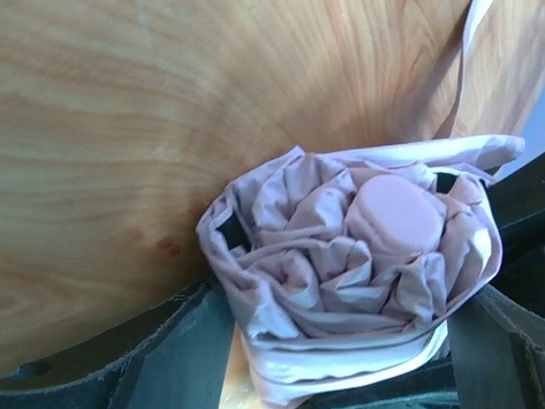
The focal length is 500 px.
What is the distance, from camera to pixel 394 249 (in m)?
0.120

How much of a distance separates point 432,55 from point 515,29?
0.604 ft

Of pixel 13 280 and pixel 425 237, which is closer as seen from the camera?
pixel 13 280

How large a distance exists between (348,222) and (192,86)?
0.050 meters

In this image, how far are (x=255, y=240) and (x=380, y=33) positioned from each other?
0.088m

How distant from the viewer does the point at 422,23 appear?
197 millimetres

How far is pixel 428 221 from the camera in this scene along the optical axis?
0.402 feet

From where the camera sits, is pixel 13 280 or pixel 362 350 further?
pixel 362 350

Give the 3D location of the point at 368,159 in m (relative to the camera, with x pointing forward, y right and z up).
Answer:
(0.152, 0.030, 0.014)

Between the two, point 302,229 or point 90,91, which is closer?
point 90,91

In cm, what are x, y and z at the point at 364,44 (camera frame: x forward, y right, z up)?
(16.1, 3.0, 5.3)

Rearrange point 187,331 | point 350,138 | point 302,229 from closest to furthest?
point 187,331
point 302,229
point 350,138

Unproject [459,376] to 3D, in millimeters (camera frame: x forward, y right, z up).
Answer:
(122, 48, -45)

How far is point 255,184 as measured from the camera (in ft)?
0.438

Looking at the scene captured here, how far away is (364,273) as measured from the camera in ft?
0.392

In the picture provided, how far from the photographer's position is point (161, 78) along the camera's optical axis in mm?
99

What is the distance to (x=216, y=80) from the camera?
11.1 centimetres

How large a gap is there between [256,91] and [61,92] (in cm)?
5.2

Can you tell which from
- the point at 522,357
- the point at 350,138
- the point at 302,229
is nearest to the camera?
the point at 522,357

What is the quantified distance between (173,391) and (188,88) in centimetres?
6.0

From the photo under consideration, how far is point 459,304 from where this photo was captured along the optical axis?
11.7 centimetres

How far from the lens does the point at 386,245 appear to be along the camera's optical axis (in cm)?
12.1

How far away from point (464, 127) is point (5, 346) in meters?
0.333
